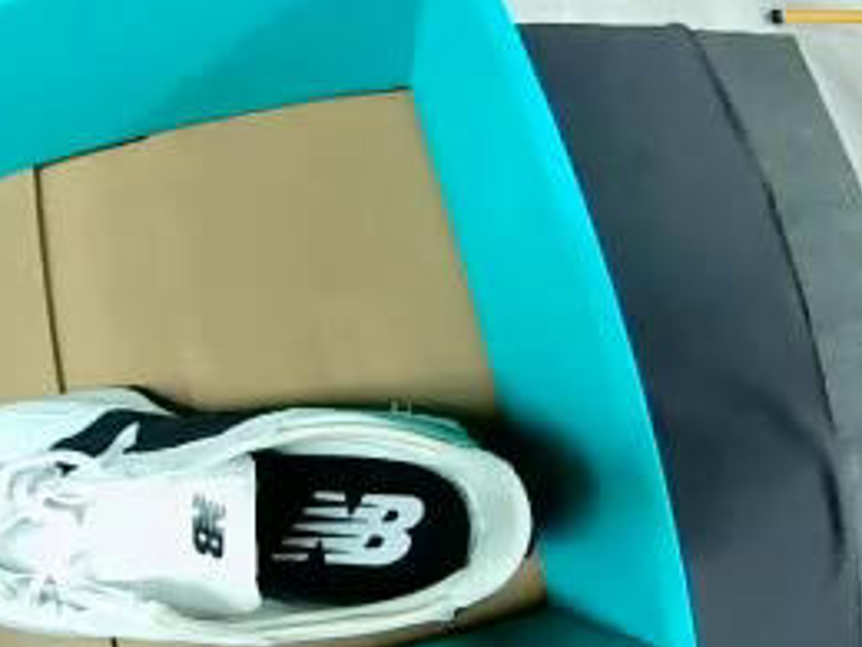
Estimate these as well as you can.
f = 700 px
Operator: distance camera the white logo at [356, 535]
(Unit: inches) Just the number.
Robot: 10.9
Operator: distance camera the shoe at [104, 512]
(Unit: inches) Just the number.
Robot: 9.1
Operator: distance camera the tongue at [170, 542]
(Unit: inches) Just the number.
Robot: 9.0
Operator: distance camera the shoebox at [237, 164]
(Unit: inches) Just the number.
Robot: 13.5
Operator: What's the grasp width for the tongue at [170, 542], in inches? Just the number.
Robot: 1.7
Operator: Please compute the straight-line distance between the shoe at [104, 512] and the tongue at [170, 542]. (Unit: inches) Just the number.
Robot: 1.1
